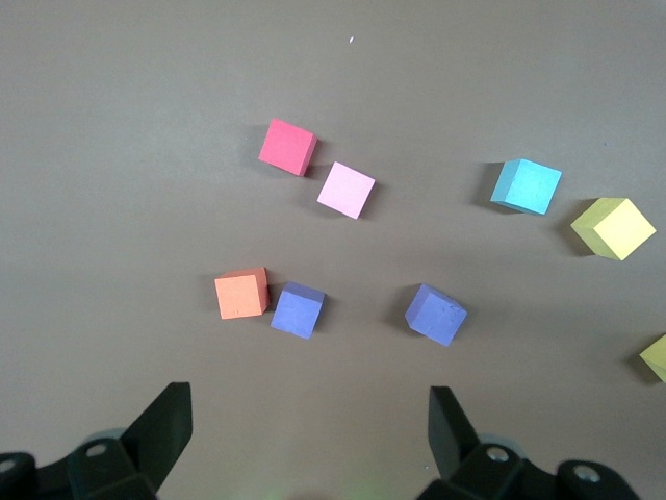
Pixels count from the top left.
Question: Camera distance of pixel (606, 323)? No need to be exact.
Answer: 63 centimeters.

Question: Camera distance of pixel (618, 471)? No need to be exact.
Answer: 67 centimeters.

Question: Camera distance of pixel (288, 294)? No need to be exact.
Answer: 58 centimeters.

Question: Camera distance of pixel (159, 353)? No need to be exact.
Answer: 66 centimeters.

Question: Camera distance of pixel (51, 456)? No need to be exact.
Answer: 69 centimeters.

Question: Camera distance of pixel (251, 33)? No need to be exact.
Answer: 58 centimeters.

